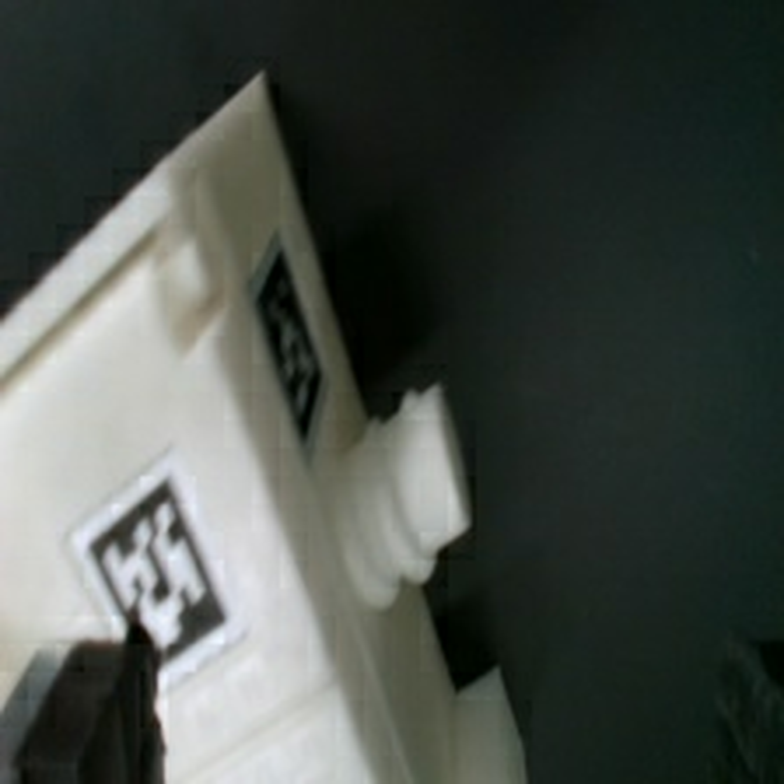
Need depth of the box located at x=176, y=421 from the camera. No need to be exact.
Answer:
That's 10 centimeters.
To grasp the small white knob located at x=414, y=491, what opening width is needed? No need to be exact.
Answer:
Maybe 3 centimeters.
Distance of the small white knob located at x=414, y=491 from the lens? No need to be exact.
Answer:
Close to 12 centimeters.
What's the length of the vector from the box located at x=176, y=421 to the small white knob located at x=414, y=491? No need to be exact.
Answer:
That's roughly 5 centimeters.
